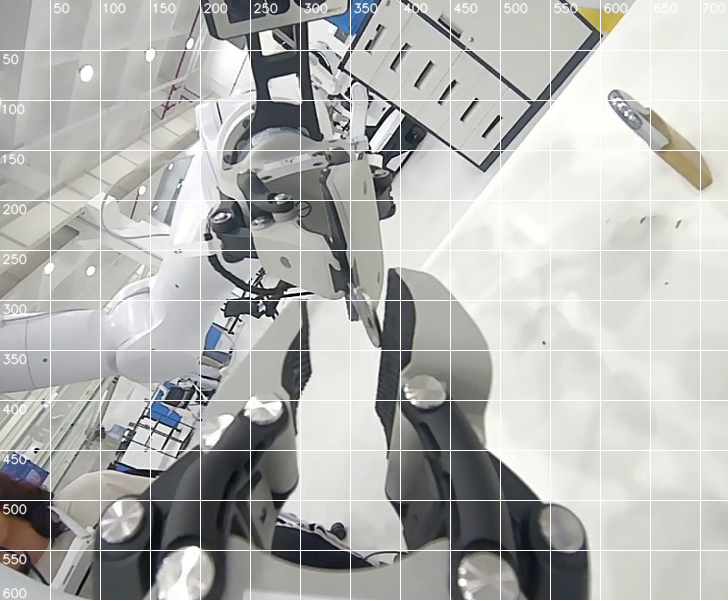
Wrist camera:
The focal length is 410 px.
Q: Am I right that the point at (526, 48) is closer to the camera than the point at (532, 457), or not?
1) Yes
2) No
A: 2
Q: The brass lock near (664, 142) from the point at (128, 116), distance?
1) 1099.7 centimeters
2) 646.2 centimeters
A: 2
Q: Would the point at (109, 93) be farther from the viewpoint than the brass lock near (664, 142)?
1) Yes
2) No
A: 1
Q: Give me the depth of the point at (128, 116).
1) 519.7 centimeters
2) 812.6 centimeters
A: 1
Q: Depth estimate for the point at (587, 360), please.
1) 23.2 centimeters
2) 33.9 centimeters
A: 1
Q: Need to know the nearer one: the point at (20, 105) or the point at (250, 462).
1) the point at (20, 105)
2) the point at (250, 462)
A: 2
